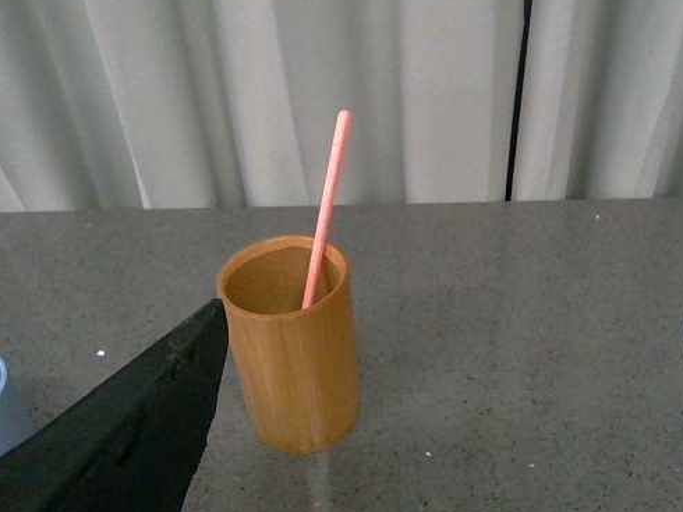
If I want the jaws centered on the cup at pixel <293, 352> vertically in the wrist view, how far up or down do I go?
A: 172 mm down
B: 172 mm up
=> A
What's the left-right separation from the fingertips to the cup at pixel <293, 352>?
A: 71 mm right
B: 71 mm left
=> B
Along the approach vector, what's the offset from the TCP to the cup at pixel <293, 352>?
A: 156 mm
B: 300 mm
=> A
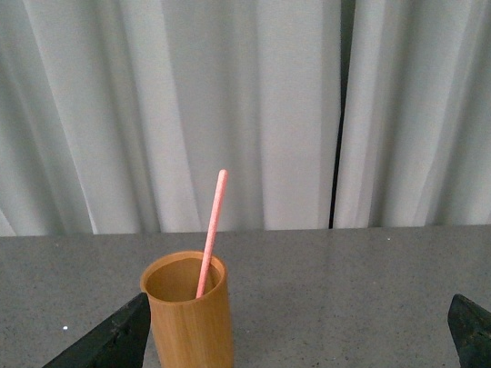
If I want the jaws centered on the cup at pixel <191, 327> vertically in the wrist view, how far up or down do I go?
A: 174 mm down
B: 174 mm up
=> A
What's the left-right separation from the fingertips to the cup at pixel <191, 327>?
A: 73 mm right
B: 73 mm left
=> B
Along the approach vector, what's the offset from the TCP to the cup at pixel <191, 327>?
A: 600 mm
B: 157 mm
C: 307 mm
=> B
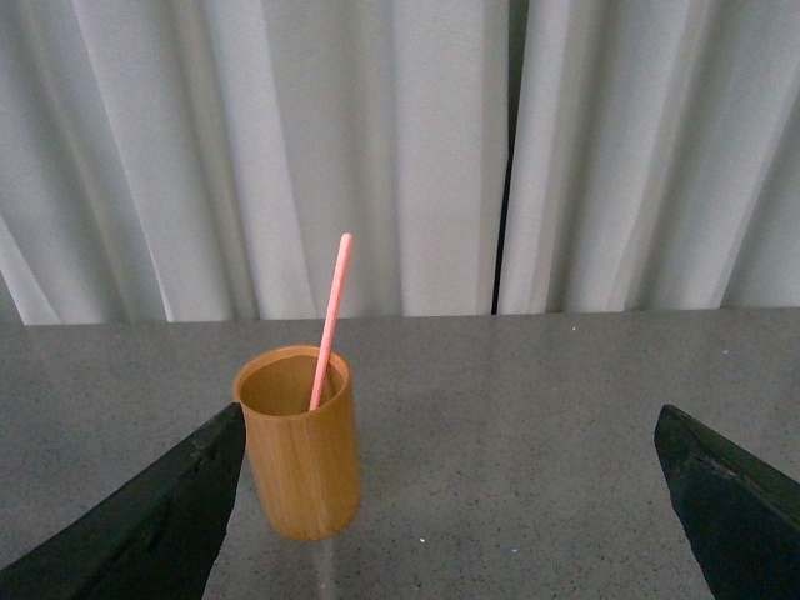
If I want the jaws centered on the cup at pixel <301, 449> vertically in the wrist view, how far up or down do I go?
A: 172 mm up
B: 172 mm down
=> B
What's the left-right separation from the fingertips to the cup at pixel <301, 449>?
A: 72 mm right
B: 72 mm left
=> B
Along the approach vector, what's the offset from the TCP to the cup at pixel <301, 449>?
A: 156 mm
B: 306 mm
=> A
